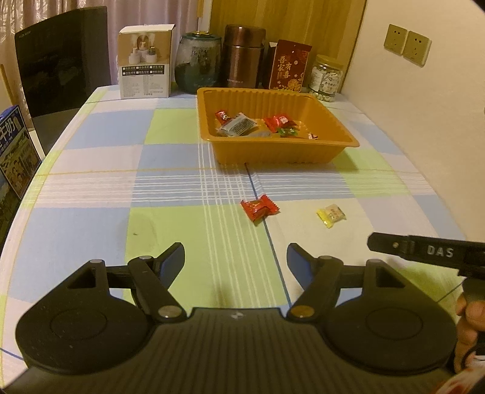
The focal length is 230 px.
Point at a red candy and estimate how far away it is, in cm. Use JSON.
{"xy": [259, 208], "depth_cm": 28.8}
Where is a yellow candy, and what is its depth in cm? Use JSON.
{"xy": [331, 214], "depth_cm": 29.9}
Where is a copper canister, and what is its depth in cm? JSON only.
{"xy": [242, 58], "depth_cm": 51.4}
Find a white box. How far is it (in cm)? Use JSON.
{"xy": [145, 64], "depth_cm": 44.7}
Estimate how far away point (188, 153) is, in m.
0.375
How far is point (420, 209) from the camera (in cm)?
34.7
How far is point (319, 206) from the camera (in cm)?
32.3
